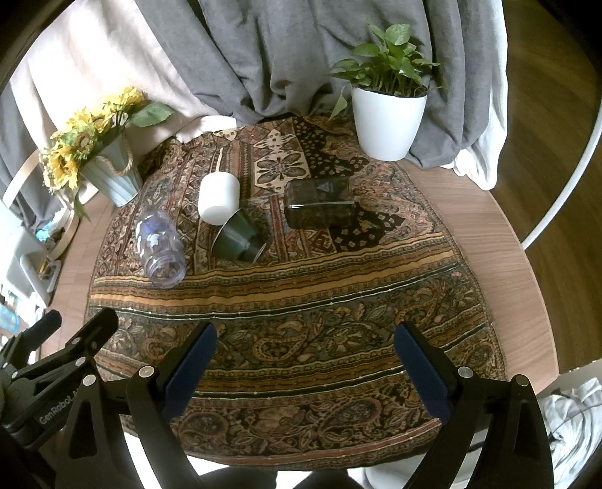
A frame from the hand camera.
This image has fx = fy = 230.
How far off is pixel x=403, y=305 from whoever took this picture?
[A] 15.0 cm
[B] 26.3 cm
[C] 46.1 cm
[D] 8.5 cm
[B] 26.3 cm

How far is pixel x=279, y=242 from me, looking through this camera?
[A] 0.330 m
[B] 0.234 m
[A] 0.330 m

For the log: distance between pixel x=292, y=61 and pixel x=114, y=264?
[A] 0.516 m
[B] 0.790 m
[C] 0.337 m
[A] 0.516 m

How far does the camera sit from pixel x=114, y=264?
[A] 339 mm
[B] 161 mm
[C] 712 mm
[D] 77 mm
[A] 339 mm

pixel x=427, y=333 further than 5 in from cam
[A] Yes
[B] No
[A] Yes

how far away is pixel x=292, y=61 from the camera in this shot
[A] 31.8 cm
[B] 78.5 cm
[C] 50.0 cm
[A] 31.8 cm

